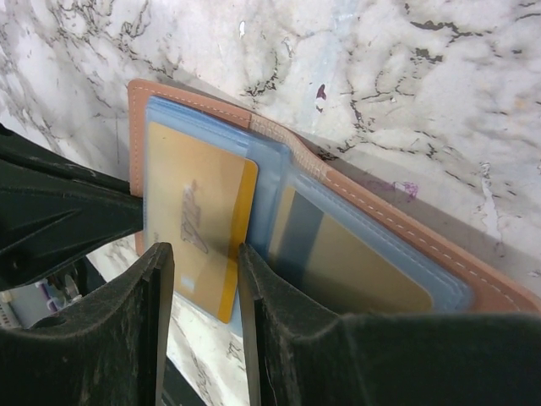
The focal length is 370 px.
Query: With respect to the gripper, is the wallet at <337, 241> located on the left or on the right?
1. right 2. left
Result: 1. right
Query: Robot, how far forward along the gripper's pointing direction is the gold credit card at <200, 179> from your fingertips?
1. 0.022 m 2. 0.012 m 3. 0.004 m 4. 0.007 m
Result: 1. 0.022 m
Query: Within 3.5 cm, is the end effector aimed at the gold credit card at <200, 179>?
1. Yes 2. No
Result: 1. Yes
